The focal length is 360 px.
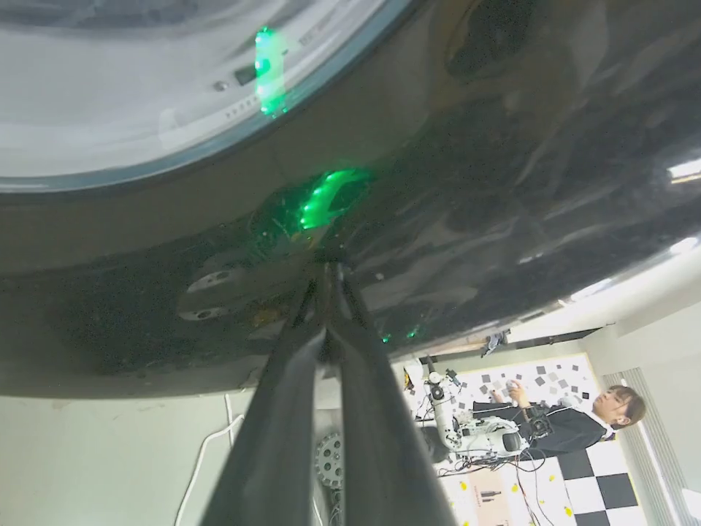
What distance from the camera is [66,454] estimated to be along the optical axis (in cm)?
50.0

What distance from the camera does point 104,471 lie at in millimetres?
556

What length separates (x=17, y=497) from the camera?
1.386ft

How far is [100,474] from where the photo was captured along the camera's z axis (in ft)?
1.79
